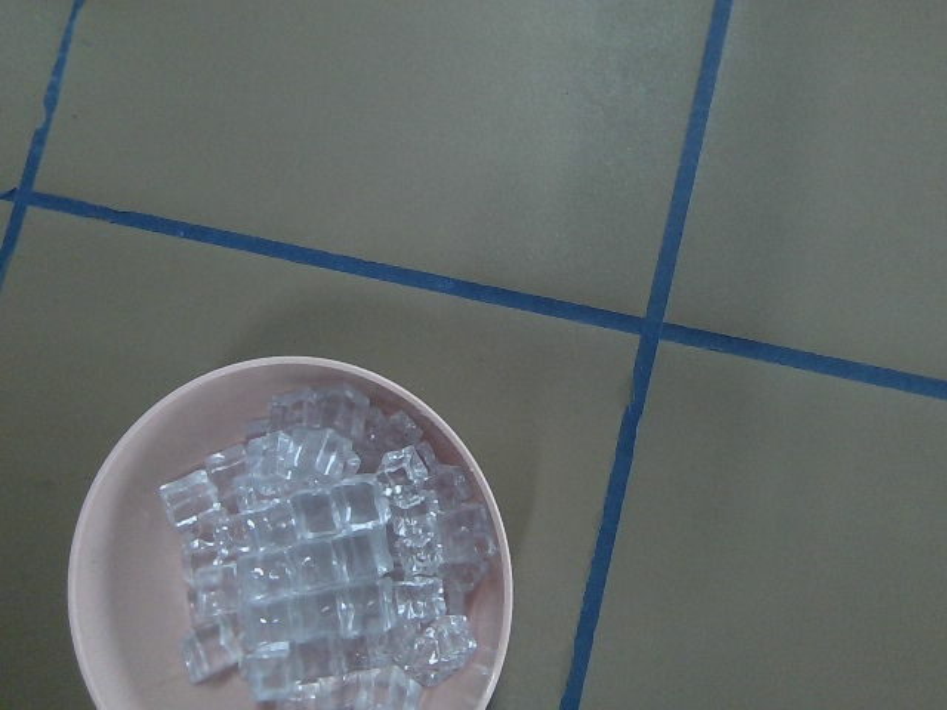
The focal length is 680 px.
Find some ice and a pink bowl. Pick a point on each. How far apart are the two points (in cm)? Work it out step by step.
Ice: pixel (209, 650), depth ≈ 34.4 cm
Pink bowl: pixel (126, 587), depth ≈ 33.7 cm
Difference across the image ≈ 5.1 cm
Depth difference = 34.4 - 33.7 = 0.7 cm
Total distance = sqrt(difference across the image^2 + depth difference^2) = sqrt(5.1^2 + 0.7^2) = 5.1 cm
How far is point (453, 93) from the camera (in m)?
0.41
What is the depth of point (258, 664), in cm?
34.0
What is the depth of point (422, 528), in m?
0.33
